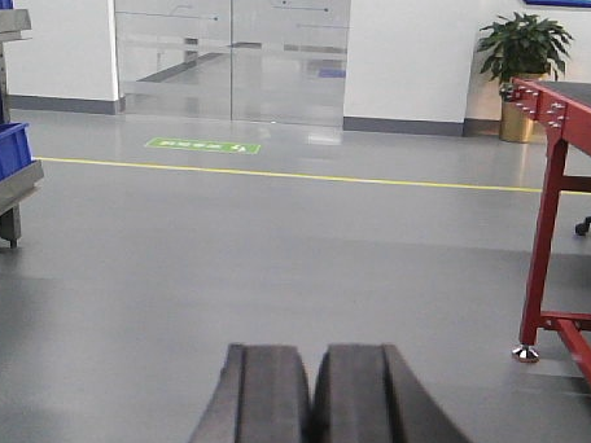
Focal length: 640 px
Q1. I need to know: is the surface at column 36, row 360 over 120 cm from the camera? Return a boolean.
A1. True

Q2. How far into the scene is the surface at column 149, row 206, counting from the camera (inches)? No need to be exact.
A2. Roughly 123 in

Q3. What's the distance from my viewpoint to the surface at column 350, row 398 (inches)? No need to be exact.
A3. Roughly 4 in

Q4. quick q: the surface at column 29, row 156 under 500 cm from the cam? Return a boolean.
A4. True

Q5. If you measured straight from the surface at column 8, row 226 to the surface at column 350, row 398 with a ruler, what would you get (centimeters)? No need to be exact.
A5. Roughly 276 cm

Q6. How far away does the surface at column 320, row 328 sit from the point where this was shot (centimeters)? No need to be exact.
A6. Roughly 206 cm

